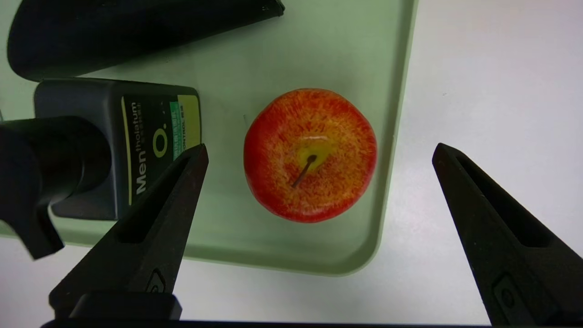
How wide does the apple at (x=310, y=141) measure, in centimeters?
7.0 centimeters

